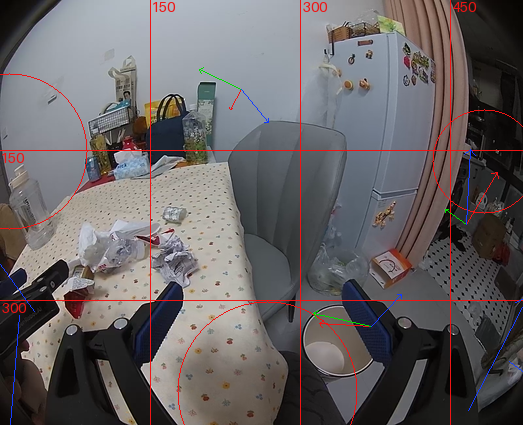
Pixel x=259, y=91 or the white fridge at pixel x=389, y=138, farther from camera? pixel x=259, y=91
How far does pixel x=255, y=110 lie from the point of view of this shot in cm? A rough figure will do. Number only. 103
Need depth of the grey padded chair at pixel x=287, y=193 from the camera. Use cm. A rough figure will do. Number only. 69
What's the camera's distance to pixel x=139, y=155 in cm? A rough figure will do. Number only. 62
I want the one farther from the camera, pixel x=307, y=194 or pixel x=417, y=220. pixel x=417, y=220
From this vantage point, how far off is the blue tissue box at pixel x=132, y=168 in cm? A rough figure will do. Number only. 60
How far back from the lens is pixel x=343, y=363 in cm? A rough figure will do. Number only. 58
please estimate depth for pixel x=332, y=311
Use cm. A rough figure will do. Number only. 58
